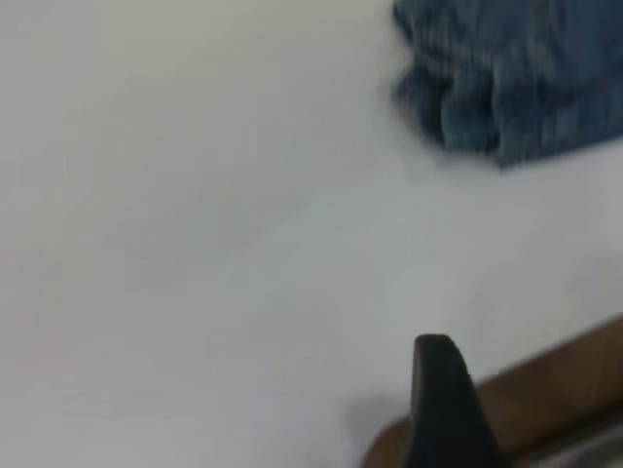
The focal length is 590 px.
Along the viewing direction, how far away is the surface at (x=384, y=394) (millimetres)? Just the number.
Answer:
477
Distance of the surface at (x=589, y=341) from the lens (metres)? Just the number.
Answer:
0.469
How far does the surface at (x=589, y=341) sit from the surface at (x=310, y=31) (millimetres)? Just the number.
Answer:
372
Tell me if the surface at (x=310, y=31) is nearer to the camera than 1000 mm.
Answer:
Yep
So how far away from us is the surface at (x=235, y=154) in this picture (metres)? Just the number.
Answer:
0.553
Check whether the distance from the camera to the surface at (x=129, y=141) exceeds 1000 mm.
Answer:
Nope
